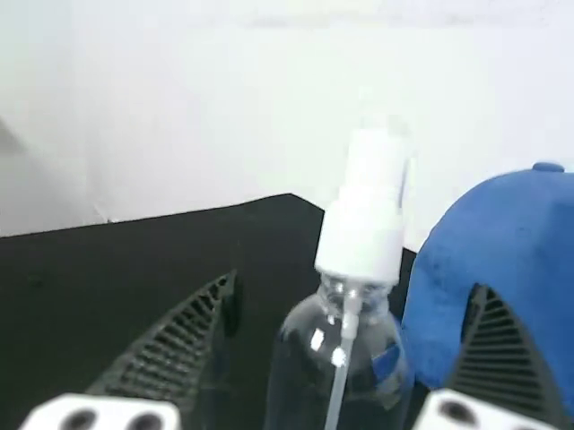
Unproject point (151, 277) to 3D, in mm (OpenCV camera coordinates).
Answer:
(-116, 50, 329)

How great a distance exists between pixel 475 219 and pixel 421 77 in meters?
0.258

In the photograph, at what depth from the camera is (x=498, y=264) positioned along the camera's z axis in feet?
0.702

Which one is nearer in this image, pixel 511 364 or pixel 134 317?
pixel 511 364

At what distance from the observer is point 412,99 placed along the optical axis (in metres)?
0.456

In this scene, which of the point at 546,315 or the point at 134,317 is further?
the point at 134,317

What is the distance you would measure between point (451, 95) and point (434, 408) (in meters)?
0.408

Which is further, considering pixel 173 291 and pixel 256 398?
pixel 173 291

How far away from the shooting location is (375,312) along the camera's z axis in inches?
4.79

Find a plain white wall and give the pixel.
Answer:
[179, 98]

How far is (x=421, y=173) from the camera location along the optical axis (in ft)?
1.540

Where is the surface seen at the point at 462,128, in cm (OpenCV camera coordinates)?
(17.6, -9.1, 42.4)

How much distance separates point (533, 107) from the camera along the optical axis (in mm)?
371

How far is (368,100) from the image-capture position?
0.499 m

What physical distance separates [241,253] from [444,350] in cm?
21.4

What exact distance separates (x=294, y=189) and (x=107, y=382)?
0.550 metres

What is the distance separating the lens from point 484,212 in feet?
0.773

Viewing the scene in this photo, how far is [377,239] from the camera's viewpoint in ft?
0.369
